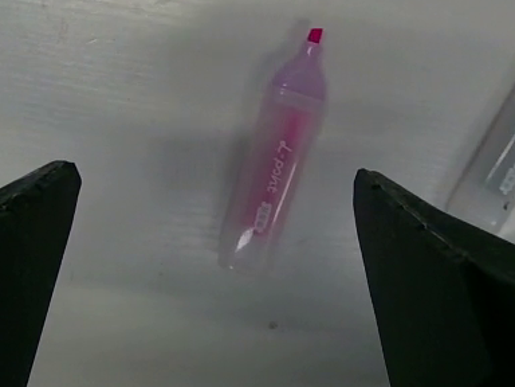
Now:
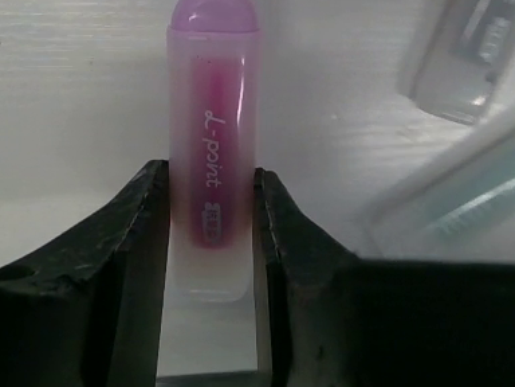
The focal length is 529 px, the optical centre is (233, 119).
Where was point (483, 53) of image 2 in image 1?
[502, 187]
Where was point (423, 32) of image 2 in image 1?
[459, 164]
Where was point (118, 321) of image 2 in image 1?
on the gripper
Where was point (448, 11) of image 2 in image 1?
[479, 152]
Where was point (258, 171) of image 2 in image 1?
on the gripper
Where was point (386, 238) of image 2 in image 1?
hidden
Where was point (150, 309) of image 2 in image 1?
on the gripper
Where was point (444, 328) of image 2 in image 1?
on the gripper
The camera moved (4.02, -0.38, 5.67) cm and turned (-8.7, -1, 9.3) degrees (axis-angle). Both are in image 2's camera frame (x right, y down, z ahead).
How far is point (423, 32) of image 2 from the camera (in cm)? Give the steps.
Match in image 1: (459, 164)
Lens distortion: small
Without the rotation = (459, 164) rotated by (8.7, 1, -9.3) degrees = (469, 46)
Parallax in x = 469 − 423 = 46 px
Pixels from centre = 469 − 233 = 236 px
Depth = (focal length × move right − pixels from centre × move ahead) / parallax = (529 × 4.02 − 236 × 5.67) / 46 = (2126.58 − 1338.12) / 46 = 788.46 / 46 = 17.1 cm
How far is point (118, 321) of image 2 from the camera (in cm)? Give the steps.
Match in image 1: it moves with the camera, so can't triangulate
Estimated depth ≈ 8.0 cm
